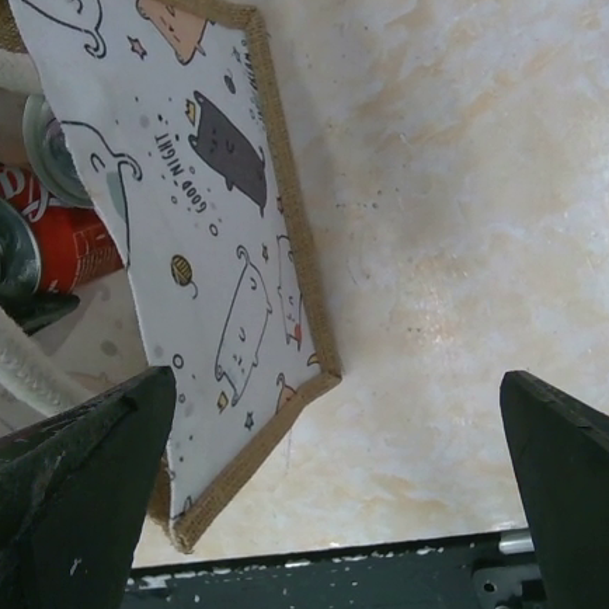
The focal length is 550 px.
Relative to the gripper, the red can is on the left.
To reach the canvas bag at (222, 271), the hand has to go left.
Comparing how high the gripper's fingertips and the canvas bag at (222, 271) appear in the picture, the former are lower.
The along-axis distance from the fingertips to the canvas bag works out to 8.2 cm.
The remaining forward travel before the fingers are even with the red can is 10.4 cm.
